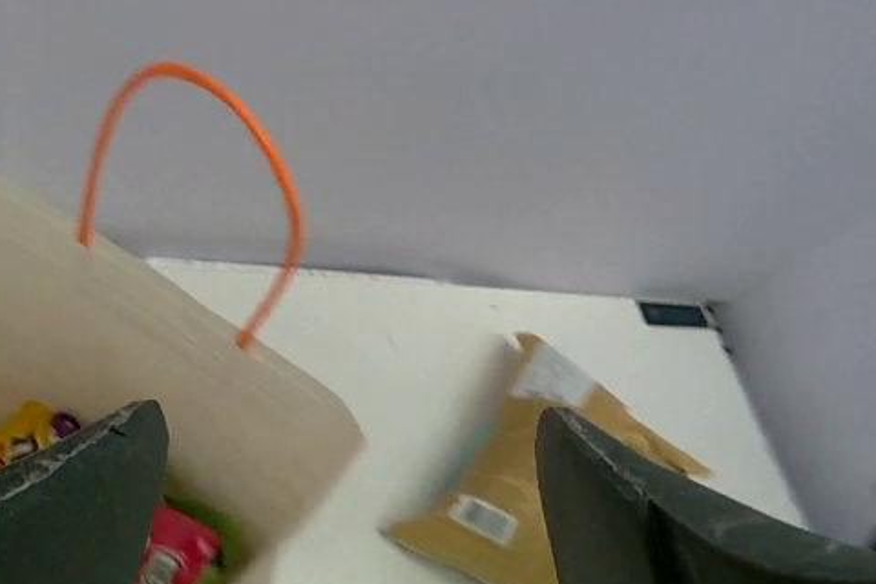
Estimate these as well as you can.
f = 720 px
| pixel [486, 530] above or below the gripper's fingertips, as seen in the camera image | below |
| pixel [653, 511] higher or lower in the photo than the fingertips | lower |
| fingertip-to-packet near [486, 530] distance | 0.404 m |
